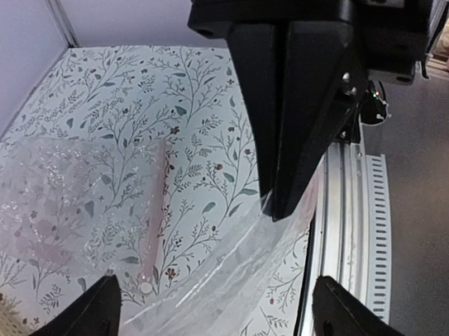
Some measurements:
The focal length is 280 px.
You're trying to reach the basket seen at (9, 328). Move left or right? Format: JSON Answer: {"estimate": "left"}
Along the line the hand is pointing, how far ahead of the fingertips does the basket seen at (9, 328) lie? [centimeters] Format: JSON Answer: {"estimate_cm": 7.6}
